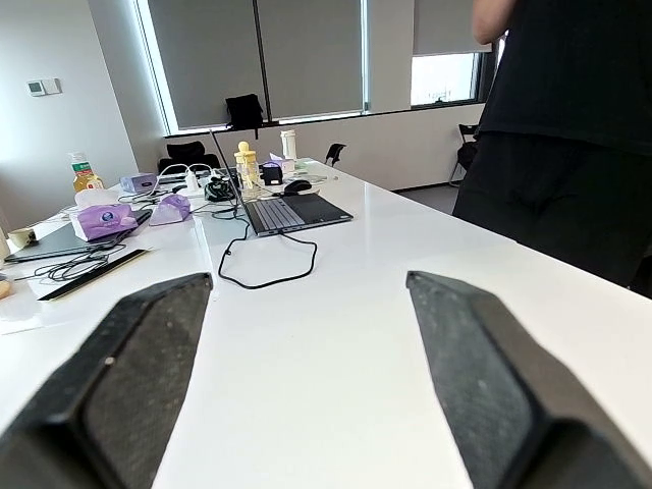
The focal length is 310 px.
The depth of the point at x=483, y=200 is 70.8 cm.
The depth of the point at x=299, y=277 is 48.5 cm.
The point at x=474, y=333 lies at roughly 6.4 cm from the camera.
The distance between the lens and the point at x=312, y=186 is 104.2 cm.
Of the two, the point at x=578, y=87 and the point at x=33, y=435, the one nearest the camera is the point at x=33, y=435.
The point at x=33, y=435 lies at a distance from the point at x=474, y=333 of about 7.9 cm.
